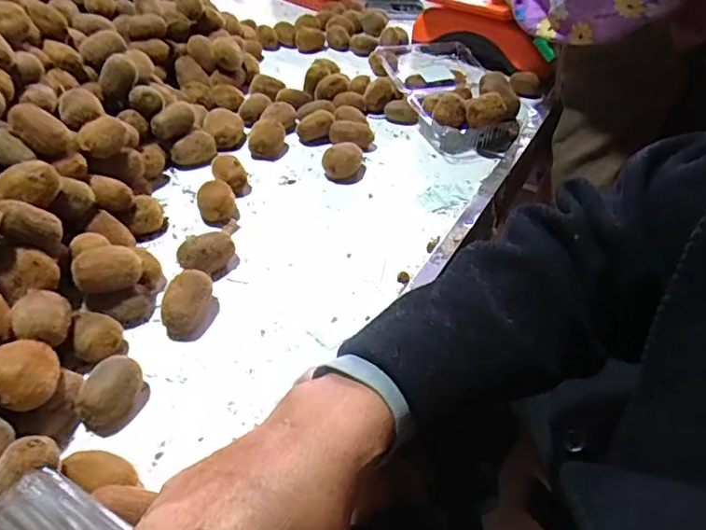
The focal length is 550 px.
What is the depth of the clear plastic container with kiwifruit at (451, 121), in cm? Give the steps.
Opposite edges: (427, 43), (496, 157)
True size ≈ 22.7 cm
Size in the image = √((496 - 427)² + (157 - 43)²) = 133 px
Depth = focal length · true size / size in the image = 550 · 22.7 / 133 = 93.9 cm
